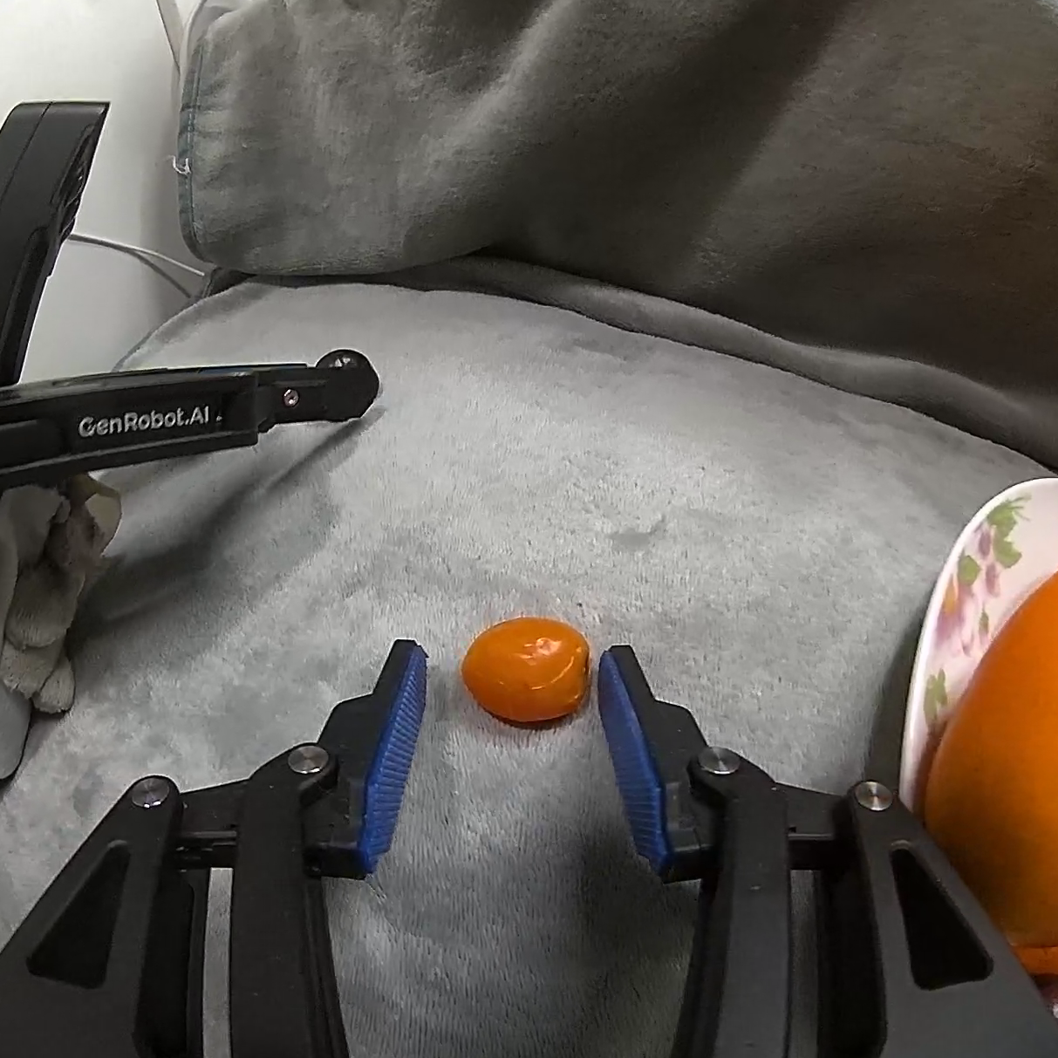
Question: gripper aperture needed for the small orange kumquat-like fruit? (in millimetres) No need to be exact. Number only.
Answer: 30

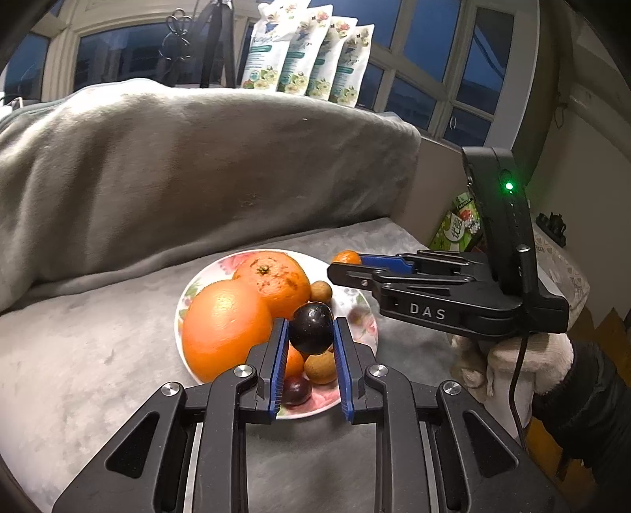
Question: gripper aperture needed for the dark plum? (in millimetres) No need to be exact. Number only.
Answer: 22

